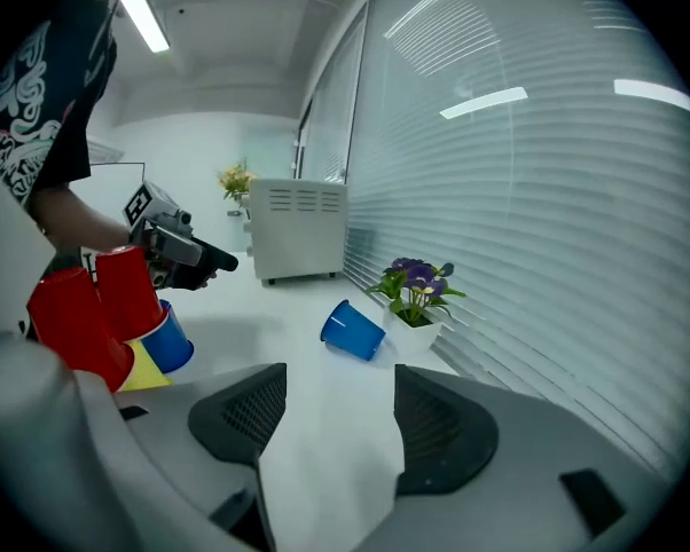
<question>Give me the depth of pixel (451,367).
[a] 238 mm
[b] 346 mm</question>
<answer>[a] 238 mm</answer>
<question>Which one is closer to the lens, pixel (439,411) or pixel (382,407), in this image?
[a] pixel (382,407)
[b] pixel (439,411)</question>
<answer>[b] pixel (439,411)</answer>
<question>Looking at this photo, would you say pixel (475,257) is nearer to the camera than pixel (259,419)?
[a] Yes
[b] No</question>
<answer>[b] No</answer>
